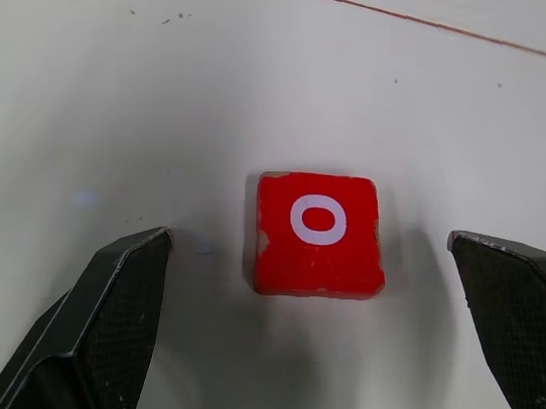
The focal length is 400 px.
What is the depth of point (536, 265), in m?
0.070
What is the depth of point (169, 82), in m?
0.119
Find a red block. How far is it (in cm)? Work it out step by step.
Position in the image: (317, 247)
Edge pixels: (257, 233), (377, 237)
Apparent size = sqrt((377 - 257)**2 + (237 - 233)**2) = 120 px
Physical size ~ 3.1 cm
Distance = focal length * physical size / apparent size = 400 * 3.1 / 120 = 10.3 cm
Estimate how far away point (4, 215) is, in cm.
9.8
